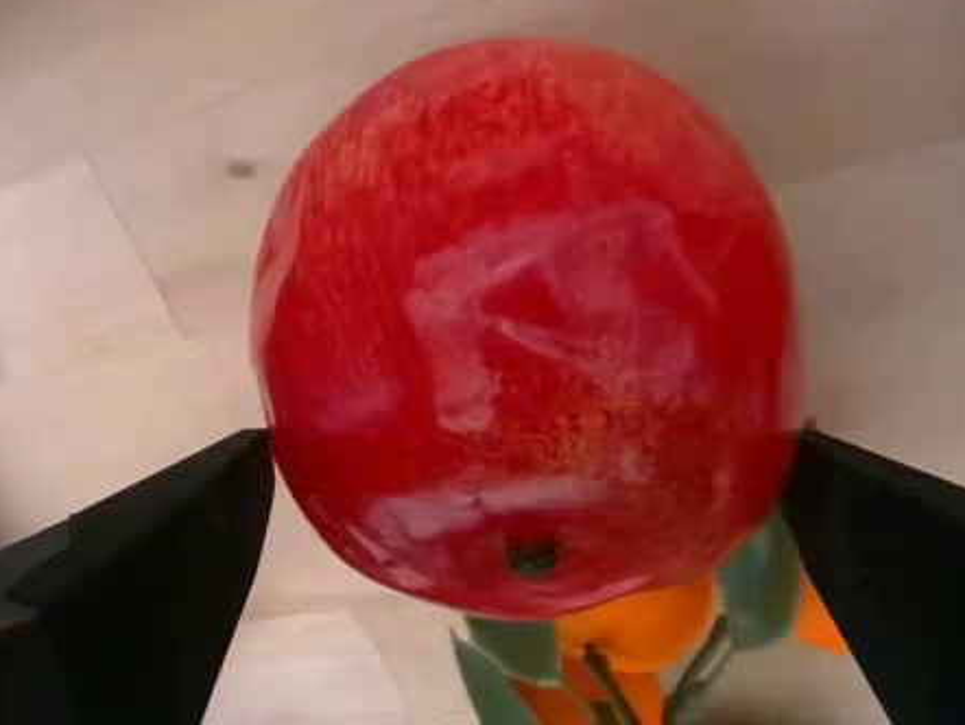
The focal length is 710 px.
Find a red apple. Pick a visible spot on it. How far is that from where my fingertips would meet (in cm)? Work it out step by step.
Where the fingertips would meet: pixel (520, 462), depth ~ 11.0 cm
Red apple: pixel (525, 302), depth ~ 7.8 cm
Ahead = object depth - fingertip depth = 7.8 - 11.0 = -3.2 cm
Right of the fingertips ~ -0.2 cm
Down from the fingertips ~ -2.3 cm
Total distance = sqrt(ahead**2 + right**2 + down**2) = sqrt((-3.2)**2 + (-0.2)**2 + (-2.3)**2) = 3.9 cm
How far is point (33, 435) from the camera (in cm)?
19.7
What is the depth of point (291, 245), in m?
0.090
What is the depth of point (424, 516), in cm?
8.4
